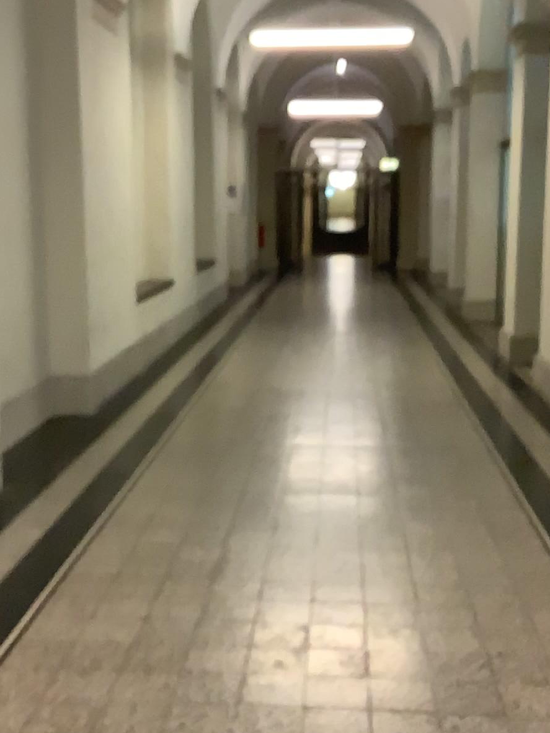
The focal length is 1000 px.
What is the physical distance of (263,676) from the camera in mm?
3244

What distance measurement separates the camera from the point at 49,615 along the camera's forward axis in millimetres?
3686

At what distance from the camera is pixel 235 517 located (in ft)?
15.6

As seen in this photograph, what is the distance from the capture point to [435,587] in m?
3.96

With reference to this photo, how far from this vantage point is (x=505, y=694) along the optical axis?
10.3 feet

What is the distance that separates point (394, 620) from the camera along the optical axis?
12.0 feet

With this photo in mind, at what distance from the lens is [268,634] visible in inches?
140
